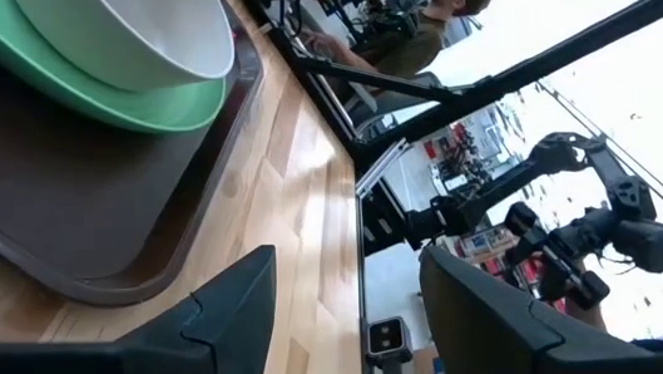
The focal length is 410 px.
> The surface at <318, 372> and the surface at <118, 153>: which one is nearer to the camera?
surface at <118, 153>
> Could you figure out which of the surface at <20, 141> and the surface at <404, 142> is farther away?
surface at <404, 142>
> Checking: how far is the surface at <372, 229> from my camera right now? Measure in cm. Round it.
97
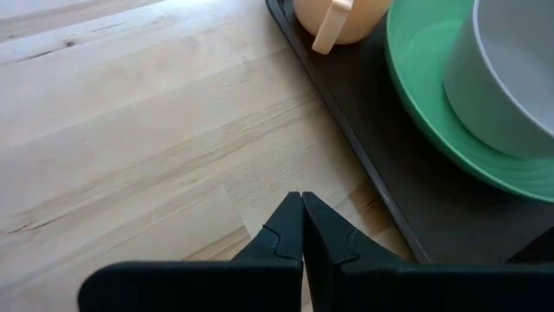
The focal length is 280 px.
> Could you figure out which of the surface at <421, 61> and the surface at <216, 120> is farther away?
surface at <421, 61>
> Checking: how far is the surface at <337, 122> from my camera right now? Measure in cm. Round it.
22
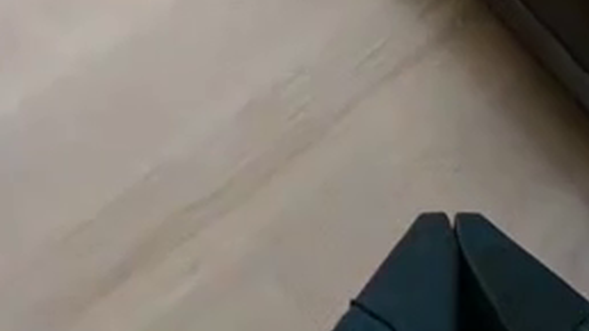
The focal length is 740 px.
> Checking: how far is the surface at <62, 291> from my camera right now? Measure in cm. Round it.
22
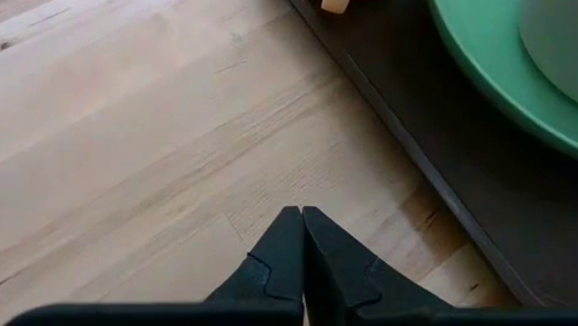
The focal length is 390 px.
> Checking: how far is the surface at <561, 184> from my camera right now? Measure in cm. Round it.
24
